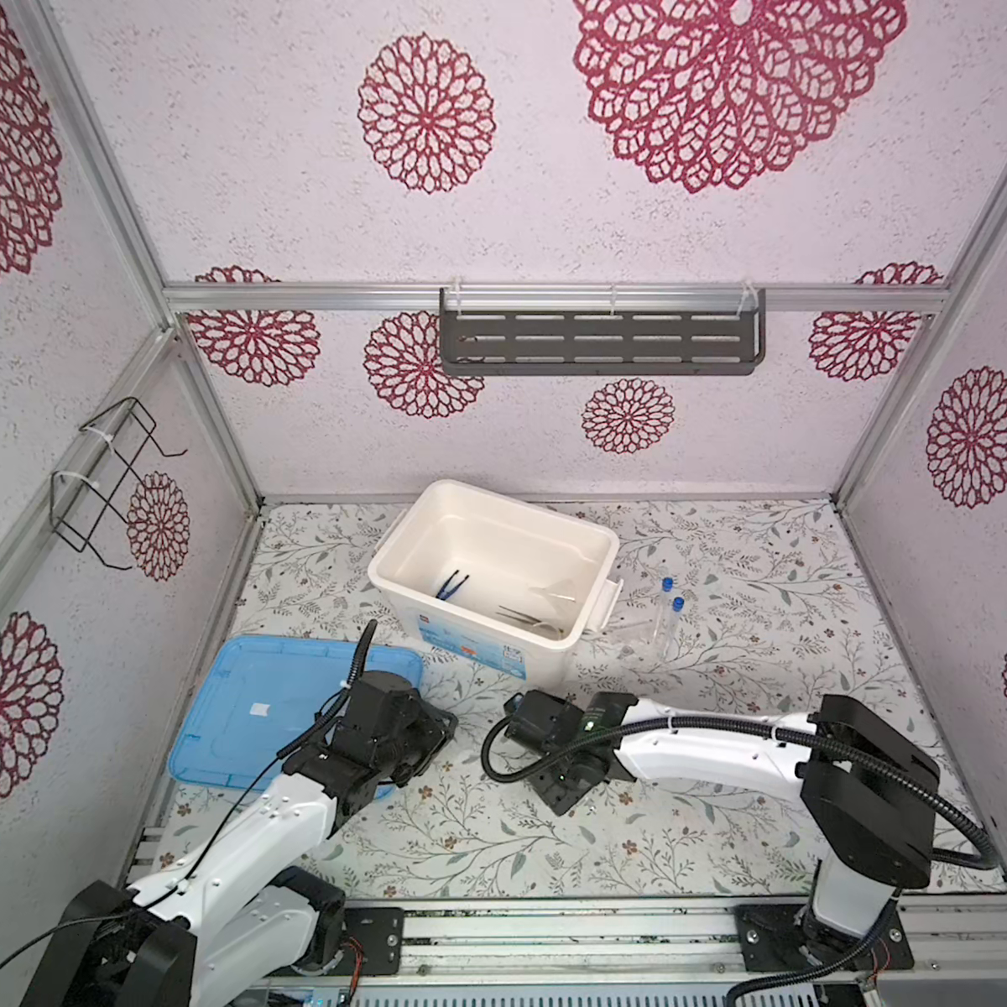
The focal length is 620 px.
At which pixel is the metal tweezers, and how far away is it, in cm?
(504, 611), 106.4 cm
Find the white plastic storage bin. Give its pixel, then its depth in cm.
(469, 571), 111.8 cm
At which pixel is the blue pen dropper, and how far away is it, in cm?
(440, 594), 108.5 cm
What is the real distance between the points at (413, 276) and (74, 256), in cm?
43.1
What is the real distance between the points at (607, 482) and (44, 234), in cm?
94.1
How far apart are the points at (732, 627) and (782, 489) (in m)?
0.389
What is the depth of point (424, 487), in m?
1.015
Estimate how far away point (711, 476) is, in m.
1.264
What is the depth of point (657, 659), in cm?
100.8
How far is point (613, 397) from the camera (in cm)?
112.0
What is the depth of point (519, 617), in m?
1.052
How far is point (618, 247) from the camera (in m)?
0.912
